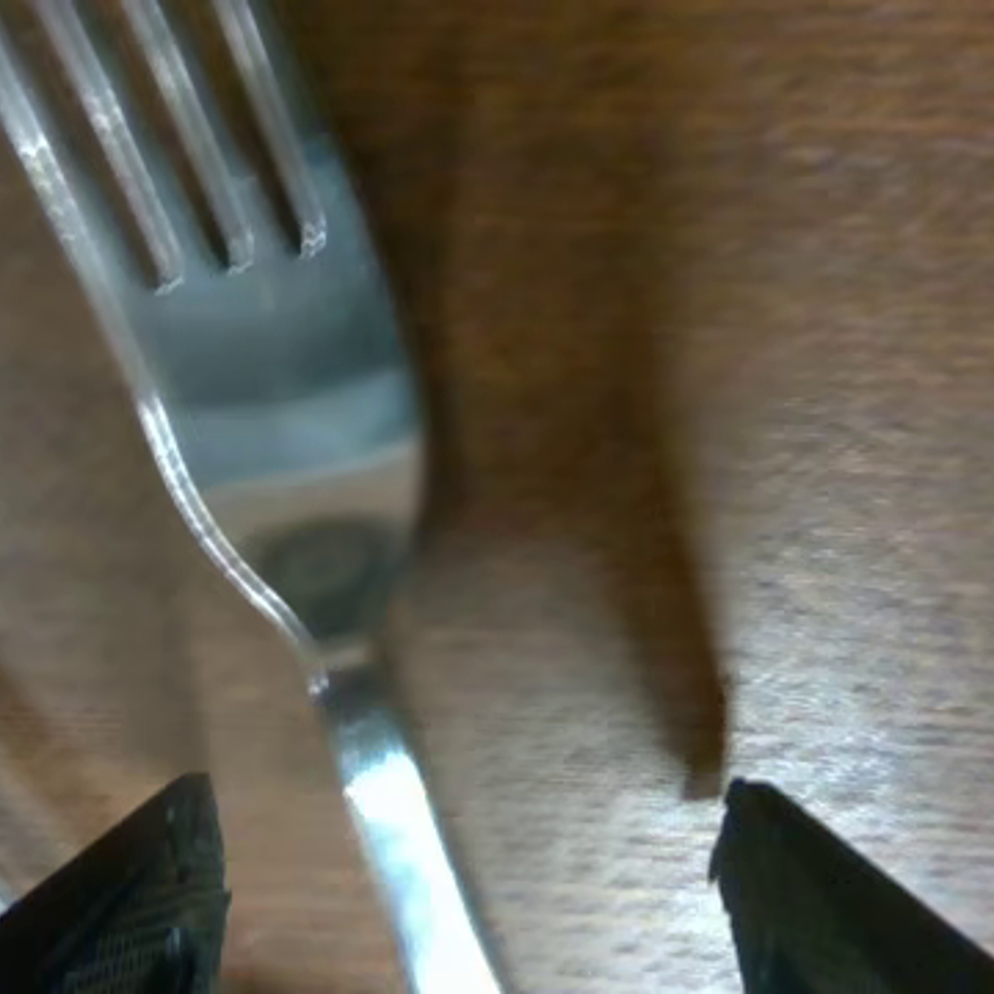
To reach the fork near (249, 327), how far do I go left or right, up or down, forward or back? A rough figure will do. 0.02 metres left, 0.05 metres up and 0.01 metres forward.
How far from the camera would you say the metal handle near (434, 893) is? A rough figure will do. 0.11 metres.
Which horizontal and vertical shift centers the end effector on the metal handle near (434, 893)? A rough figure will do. 0.00 metres left and 0.02 metres down.
